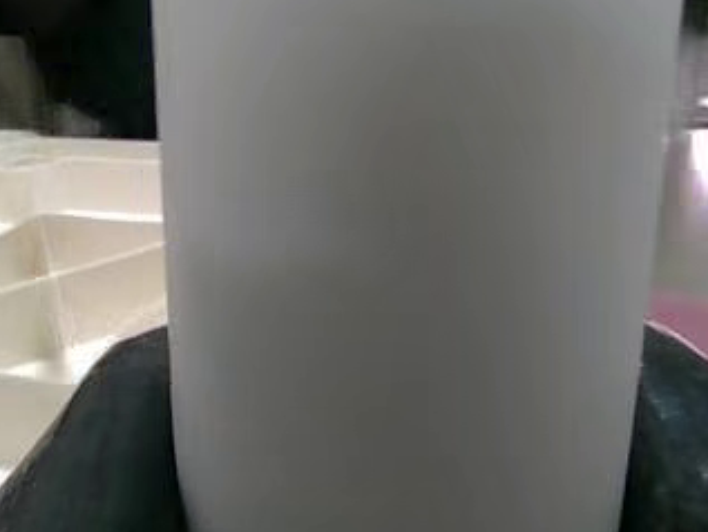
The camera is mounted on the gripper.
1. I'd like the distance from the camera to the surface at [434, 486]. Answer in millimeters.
59 mm.
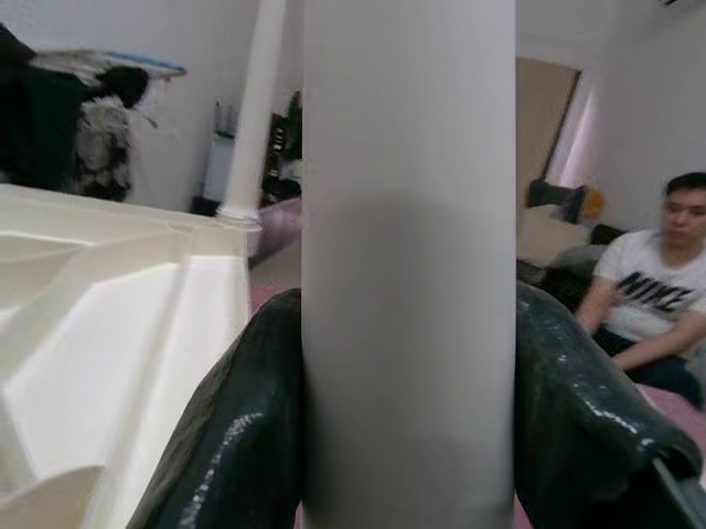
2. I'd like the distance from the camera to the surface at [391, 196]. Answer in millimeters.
60 mm.
